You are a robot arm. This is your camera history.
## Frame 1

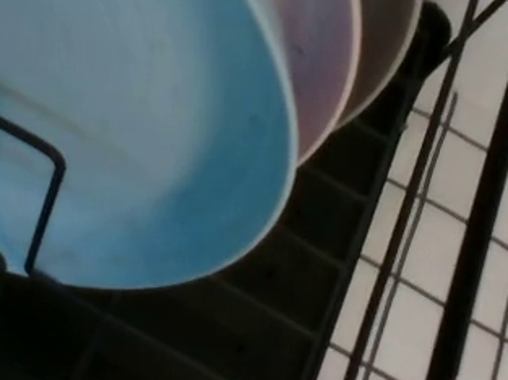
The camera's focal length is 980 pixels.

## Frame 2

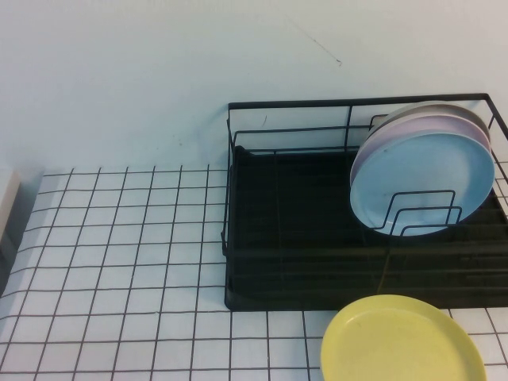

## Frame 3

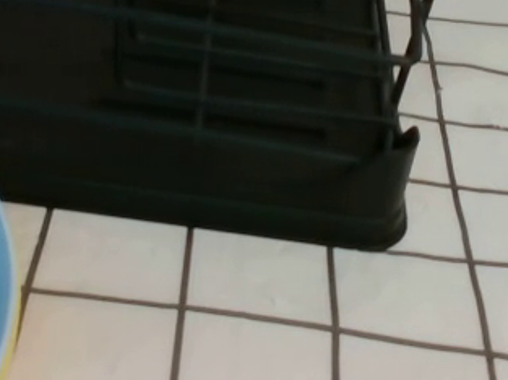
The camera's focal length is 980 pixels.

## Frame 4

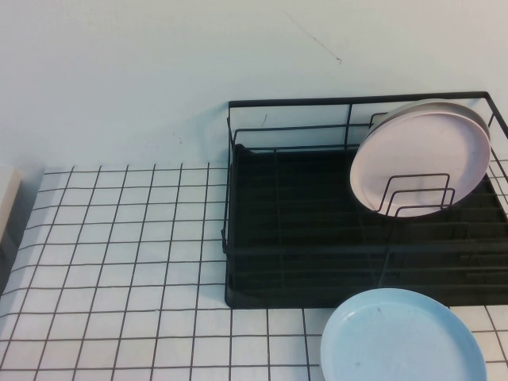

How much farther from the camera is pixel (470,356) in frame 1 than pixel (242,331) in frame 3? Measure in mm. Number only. 108
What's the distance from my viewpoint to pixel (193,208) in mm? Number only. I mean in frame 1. 271
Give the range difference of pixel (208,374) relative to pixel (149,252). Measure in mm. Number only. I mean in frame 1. 81
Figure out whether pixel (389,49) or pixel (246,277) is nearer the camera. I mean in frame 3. pixel (246,277)
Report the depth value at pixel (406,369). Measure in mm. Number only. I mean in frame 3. 332
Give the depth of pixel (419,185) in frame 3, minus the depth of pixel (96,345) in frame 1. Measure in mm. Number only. 53
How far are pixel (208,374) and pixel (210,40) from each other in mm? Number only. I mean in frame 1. 172
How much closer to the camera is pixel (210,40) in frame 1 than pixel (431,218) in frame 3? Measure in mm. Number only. 161
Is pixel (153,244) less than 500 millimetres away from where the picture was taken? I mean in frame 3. yes
